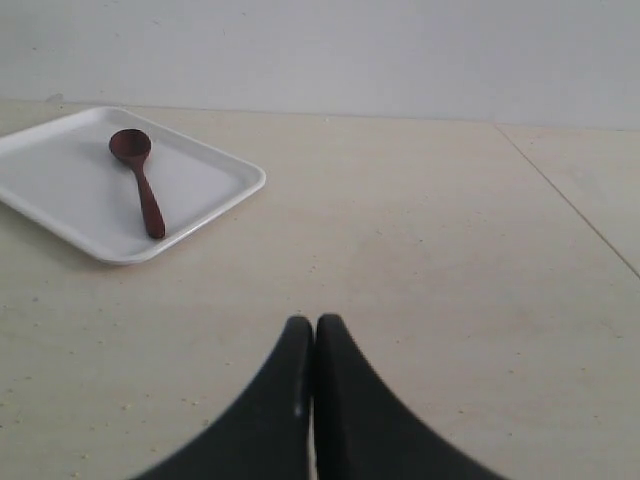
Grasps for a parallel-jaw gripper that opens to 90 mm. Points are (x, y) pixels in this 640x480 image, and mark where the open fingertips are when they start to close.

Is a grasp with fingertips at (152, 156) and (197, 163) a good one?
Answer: No

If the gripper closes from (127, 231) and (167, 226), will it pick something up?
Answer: No

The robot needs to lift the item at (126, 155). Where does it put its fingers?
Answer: [[124, 186], [159, 184]]

